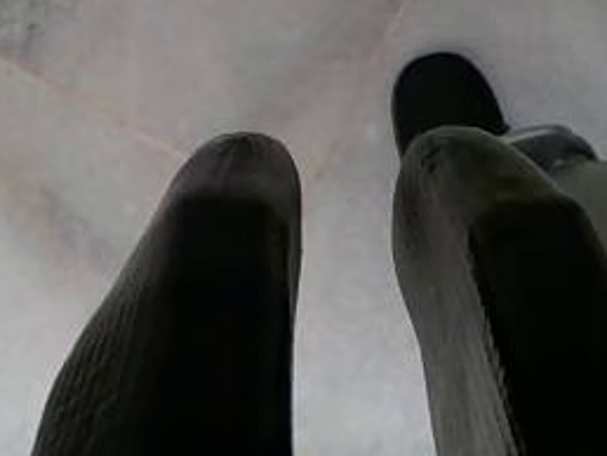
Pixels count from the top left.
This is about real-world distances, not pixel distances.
Q: How far is point (528, 76) located from point (483, 280)?
A: Roughly 60.7 centimeters
Q: Is distance camera to point (8, 236) smaller than 100 centimeters? Write 1 for yes and 0 for no.
A: 1
Q: If I'm looking through this camera, how far away is point (528, 76)?
A: Roughly 65.1 centimeters
Q: I'd like the distance from the camera to point (163, 128).
A: Roughly 68.4 centimeters
Q: How far apart are point (304, 19) and point (163, 128) in real space, point to point?
A: Roughly 12.8 centimeters
Q: How far away from the viewer does point (5, 182) sit?
A: Roughly 70.6 centimeters
Q: which is deeper point (514, 161) or point (304, 19)
A: Point (304, 19)
Q: Estimate depth: point (483, 280).
A: Roughly 7.0 centimeters
